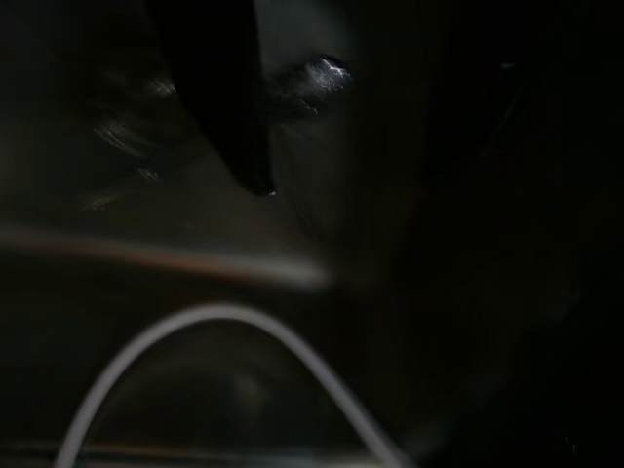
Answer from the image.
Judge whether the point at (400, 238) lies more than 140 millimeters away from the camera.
yes
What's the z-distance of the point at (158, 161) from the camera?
It's 338 millimeters away.
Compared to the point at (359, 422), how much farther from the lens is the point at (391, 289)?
Approximately 65 millimeters.
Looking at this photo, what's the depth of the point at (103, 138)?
Depth: 325 millimeters.
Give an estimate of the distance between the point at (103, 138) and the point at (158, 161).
It's about 47 millimeters.
